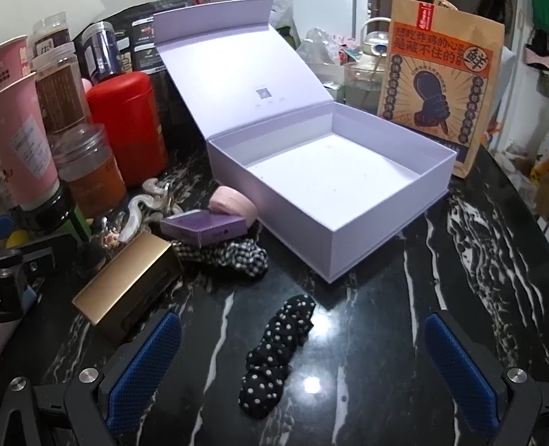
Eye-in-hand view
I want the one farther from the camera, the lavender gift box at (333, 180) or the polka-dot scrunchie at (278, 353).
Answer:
The lavender gift box
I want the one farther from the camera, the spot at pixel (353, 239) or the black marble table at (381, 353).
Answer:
The spot at pixel (353, 239)
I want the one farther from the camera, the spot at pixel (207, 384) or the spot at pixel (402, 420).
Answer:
The spot at pixel (207, 384)
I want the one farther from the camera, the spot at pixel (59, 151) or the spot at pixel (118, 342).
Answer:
The spot at pixel (59, 151)
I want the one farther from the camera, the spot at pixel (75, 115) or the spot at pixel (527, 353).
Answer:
The spot at pixel (75, 115)
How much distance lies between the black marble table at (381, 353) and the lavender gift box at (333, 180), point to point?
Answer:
22.8 centimeters
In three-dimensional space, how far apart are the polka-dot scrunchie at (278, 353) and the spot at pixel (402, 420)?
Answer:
10.0 centimeters
